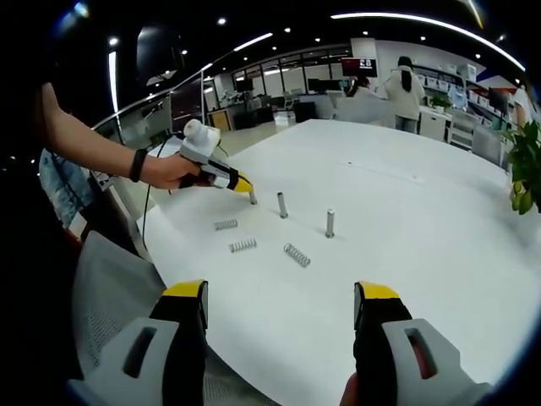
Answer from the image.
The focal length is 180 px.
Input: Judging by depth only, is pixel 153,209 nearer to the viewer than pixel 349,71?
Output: Yes
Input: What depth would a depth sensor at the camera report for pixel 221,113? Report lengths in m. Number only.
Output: 4.53
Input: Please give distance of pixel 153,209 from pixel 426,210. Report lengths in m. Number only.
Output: 0.81
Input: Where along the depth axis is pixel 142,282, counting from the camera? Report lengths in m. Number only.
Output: 0.25
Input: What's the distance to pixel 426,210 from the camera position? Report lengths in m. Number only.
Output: 0.31
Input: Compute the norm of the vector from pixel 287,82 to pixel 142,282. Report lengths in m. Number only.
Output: 6.38
